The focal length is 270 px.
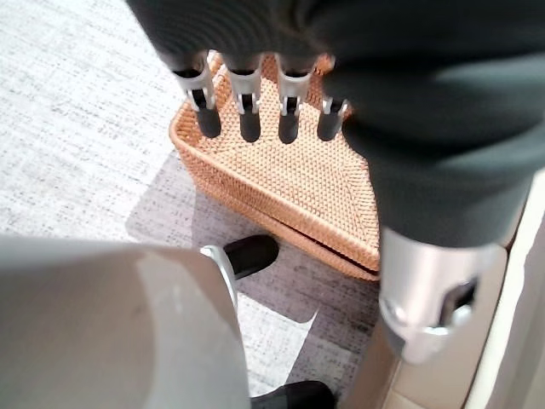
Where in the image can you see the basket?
[289,187]

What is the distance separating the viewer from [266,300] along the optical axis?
532 millimetres

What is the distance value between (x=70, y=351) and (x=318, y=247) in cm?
36.8

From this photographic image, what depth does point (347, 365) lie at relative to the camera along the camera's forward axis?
1.704 ft

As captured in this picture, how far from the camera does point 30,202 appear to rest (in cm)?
51.7

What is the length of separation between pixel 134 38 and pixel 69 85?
17.5 cm

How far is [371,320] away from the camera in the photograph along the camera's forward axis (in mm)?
538

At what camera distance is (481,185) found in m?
0.060

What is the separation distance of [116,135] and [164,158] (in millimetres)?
109

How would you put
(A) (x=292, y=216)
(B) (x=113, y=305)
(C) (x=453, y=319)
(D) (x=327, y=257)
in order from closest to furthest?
(C) (x=453, y=319), (B) (x=113, y=305), (A) (x=292, y=216), (D) (x=327, y=257)

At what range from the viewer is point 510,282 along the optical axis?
31.9 cm

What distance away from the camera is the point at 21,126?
0.538 meters

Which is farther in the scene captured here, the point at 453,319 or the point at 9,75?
the point at 9,75

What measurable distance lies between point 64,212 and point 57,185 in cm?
5.8

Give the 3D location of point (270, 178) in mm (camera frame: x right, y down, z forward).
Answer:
(-14, -68, 455)

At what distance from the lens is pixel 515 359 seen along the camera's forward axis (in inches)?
11.06

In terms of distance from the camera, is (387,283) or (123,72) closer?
(387,283)

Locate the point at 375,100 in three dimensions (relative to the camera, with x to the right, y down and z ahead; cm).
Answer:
(2.2, -2.7, 6.0)
